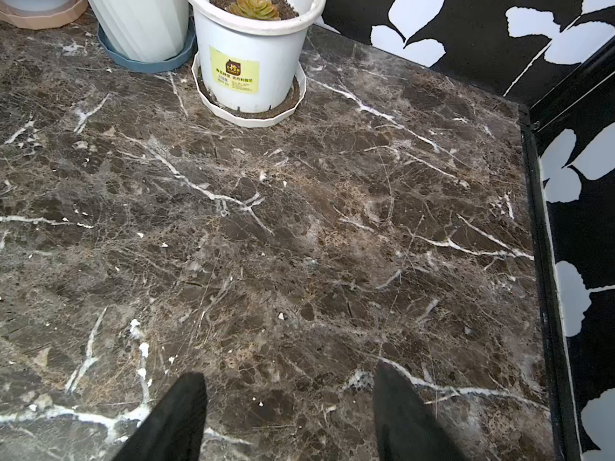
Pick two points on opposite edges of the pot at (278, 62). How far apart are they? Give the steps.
True span ~ 15.3 cm
Edge pixels: (195, 32), (325, 2)
Span in pixels = sqrt((325 - 195)**2 + (32 - 2)**2) = 133 px
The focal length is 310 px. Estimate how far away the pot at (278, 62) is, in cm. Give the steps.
Depth = focal length * true span / span in pixels = 310 * 15.3 / 133 = 35.7 cm
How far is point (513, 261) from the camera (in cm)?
43.0
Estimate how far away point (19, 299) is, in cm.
30.3
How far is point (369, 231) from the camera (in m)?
0.408
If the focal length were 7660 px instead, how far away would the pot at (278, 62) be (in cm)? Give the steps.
Depth = focal length * true span / span in pixels = 7660 * 15.3 / 133 = 881.2 cm
